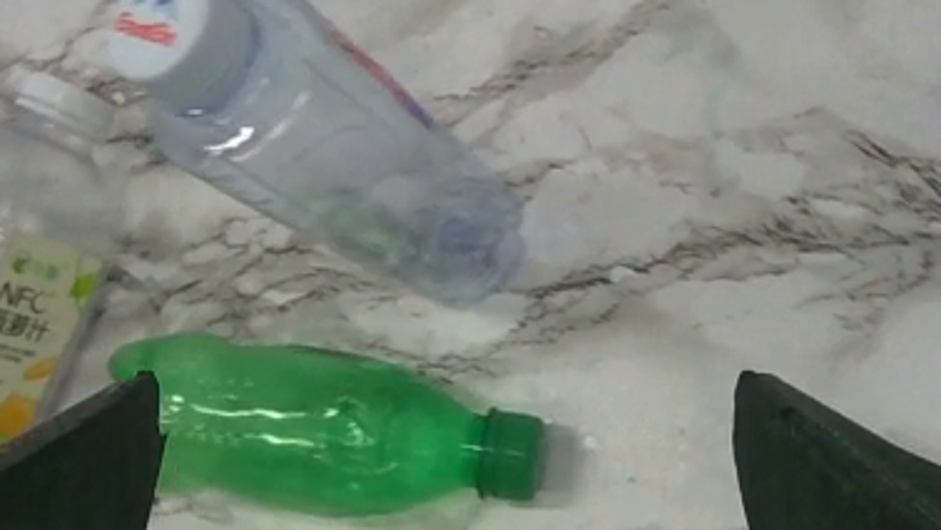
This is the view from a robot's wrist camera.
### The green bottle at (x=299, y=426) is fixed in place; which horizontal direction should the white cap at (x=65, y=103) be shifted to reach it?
Right.

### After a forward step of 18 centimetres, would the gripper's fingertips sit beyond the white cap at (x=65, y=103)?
No.

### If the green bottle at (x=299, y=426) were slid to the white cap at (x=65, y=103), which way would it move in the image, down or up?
Up.

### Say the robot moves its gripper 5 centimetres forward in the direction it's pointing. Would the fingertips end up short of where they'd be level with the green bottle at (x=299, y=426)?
Yes.

